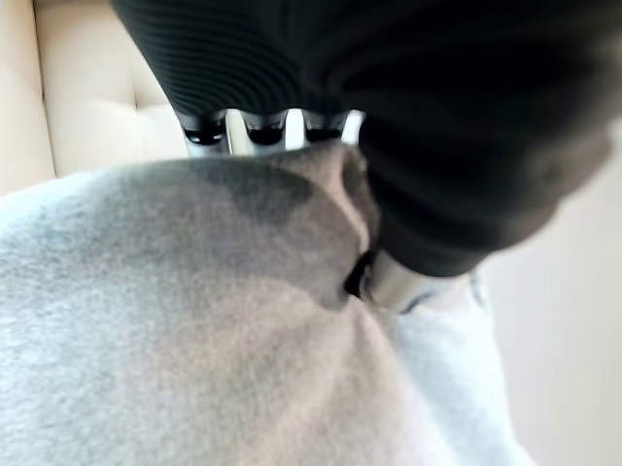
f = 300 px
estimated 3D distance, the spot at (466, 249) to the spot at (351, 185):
5.1 centimeters
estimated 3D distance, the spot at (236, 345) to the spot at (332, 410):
3.8 centimeters
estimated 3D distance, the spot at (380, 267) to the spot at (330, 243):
2.1 centimeters
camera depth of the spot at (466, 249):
7.0 centimeters
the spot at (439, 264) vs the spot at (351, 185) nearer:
the spot at (439, 264)
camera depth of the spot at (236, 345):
9.5 centimeters
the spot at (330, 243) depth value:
10.9 centimeters
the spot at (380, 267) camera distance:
9.8 centimeters
